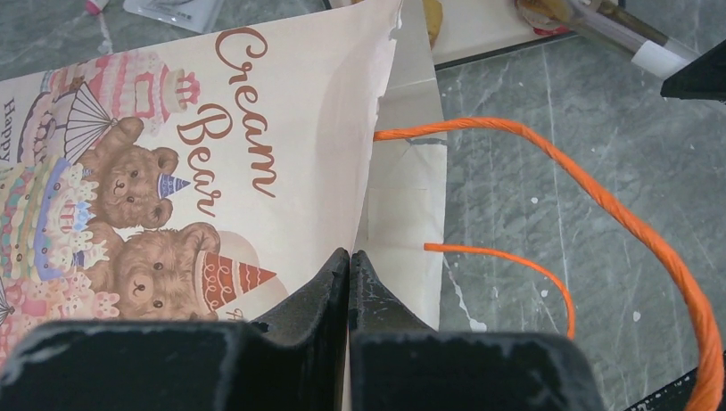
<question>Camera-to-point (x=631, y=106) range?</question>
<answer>444 millimeters from the camera.</answer>
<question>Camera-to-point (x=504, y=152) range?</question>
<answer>404 millimeters from the camera.</answer>
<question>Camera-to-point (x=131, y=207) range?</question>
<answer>262 millimeters from the camera.</answer>
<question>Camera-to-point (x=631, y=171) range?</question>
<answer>426 millimeters from the camera.</answer>
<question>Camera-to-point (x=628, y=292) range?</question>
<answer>395 millimeters from the camera.</answer>
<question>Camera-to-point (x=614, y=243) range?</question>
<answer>404 millimeters from the camera.</answer>
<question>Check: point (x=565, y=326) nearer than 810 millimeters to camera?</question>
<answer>Yes.</answer>
